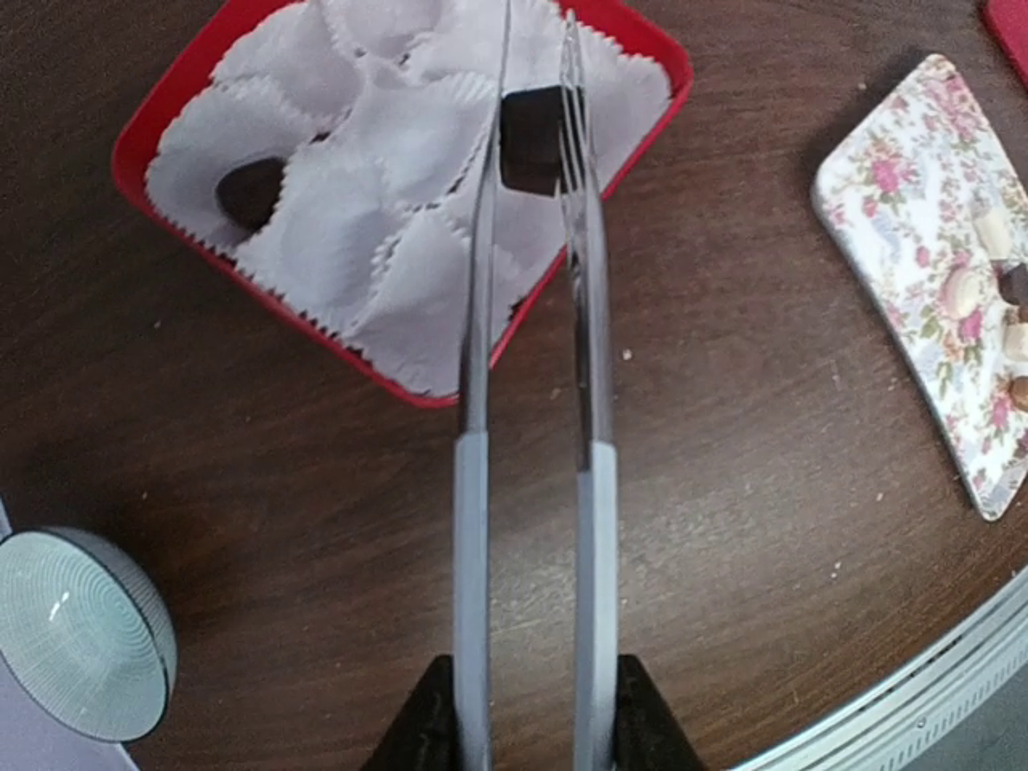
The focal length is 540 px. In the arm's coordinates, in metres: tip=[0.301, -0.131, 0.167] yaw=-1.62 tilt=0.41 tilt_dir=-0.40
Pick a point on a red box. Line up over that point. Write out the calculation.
Red box: at (155, 110)
Where the gripper would land: (484, 500)
Error right in the picture ≈ -0.146 m
Error up in the picture ≈ 0.171 m
Picture right, in the arm's axes = (cos(yaw), sin(yaw)) = (cos(-1.62), sin(-1.62)) = (-0.049, -0.999)
Picture up, in the arm's axes = (-sin(yaw), cos(yaw)) = (0.999, -0.049)
Move = error right × picture right + error up × picture up = -0.146 × (-0.049, -0.999) + 0.171 × (0.999, -0.049) = (0.178, 0.137) m
New position = tip + move = (0.301, -0.131) + (0.178, 0.137) = (0.479, 0.006) m
Distance to move = √(0.178² + 0.137²) = 0.225 m
Already lined up (within 0.02 m)? 0.225 ≥ 0.02, so no
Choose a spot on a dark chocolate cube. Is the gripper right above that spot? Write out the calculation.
Dark chocolate cube: at (530, 143)
Where the gripper would land: (484, 500)
Error right in the picture ≈ 0.001 m
Error up in the picture ≈ 0.107 m
Picture right, in the arm's axes = (cos(yaw), sin(yaw)) = (cos(-1.62), sin(-1.62)) = (-0.049, -0.999)
Picture up, in the arm's axes = (-sin(yaw), cos(yaw)) = (0.999, -0.049)
Move = error right × picture right + error up × picture up = 0.001 × (-0.049, -0.999) + 0.107 × (0.999, -0.049) = (0.107, -0.006) m
New position = tip + move = (0.301, -0.131) + (0.107, -0.006) = (0.408, -0.137) m
Distance to move = √(0.107² + (-0.006)²) = 0.107 m
Lined up (within 0.02 m)? 0.107 ≥ 0.02, so no
